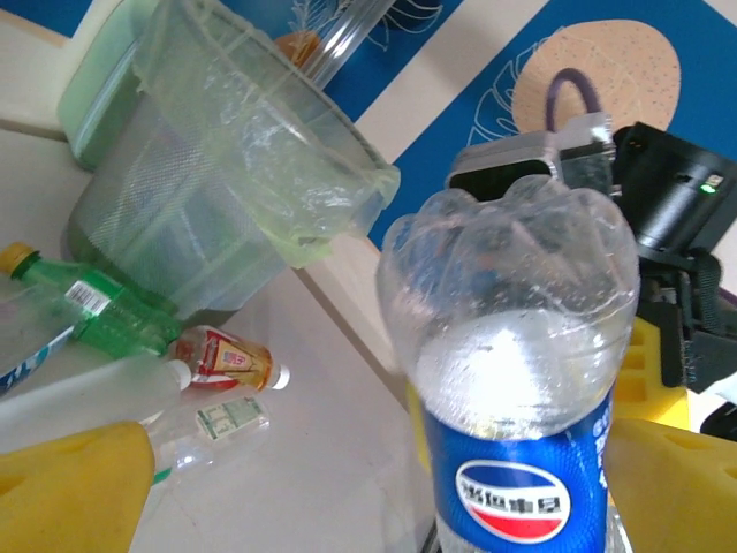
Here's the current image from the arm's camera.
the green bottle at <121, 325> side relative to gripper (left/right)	left
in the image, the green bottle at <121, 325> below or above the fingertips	above
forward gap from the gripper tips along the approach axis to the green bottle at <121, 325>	0.28m
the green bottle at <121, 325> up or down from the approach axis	down
